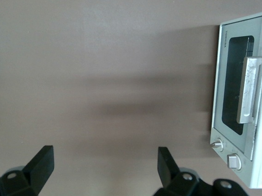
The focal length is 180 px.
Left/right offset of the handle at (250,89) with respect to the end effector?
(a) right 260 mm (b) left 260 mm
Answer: a
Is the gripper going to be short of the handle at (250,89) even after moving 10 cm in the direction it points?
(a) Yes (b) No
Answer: a
